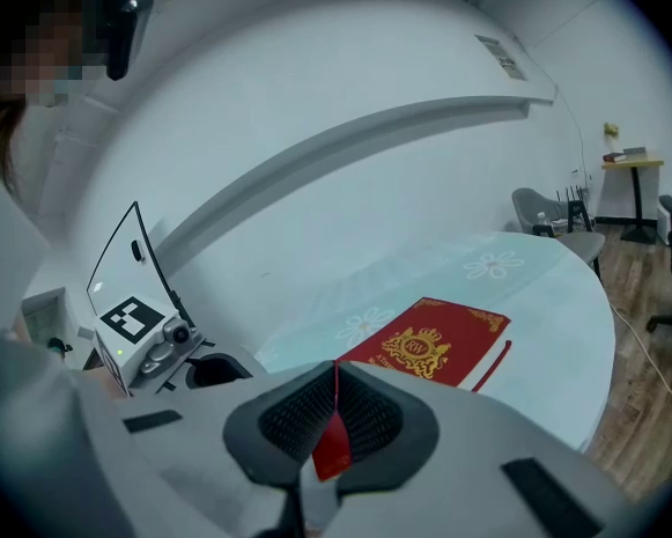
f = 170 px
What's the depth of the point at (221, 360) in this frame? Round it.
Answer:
15 cm
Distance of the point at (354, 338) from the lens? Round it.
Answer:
40 cm
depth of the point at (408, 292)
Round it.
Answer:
47 cm
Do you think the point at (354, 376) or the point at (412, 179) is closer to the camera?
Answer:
the point at (354, 376)
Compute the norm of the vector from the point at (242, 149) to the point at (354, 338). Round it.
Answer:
98 cm
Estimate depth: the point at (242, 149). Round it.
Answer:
73 cm
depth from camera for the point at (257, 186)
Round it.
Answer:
90 cm
